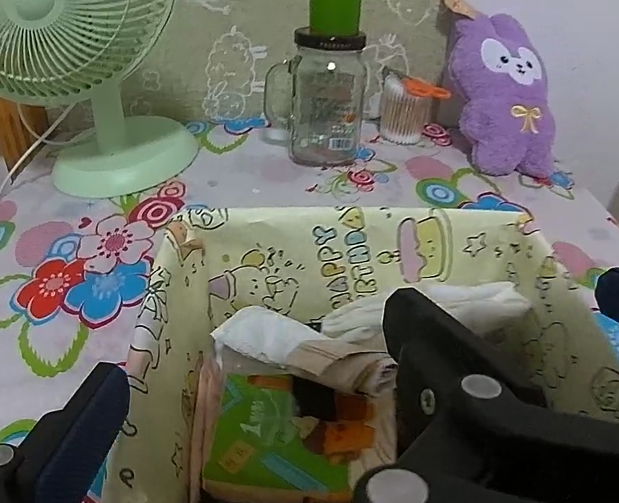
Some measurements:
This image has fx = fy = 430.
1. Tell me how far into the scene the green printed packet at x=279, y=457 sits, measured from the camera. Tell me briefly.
14.3 cm, roughly.
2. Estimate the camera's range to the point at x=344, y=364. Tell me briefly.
About 15.4 cm.
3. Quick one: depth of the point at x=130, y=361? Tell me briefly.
13.4 cm, roughly.
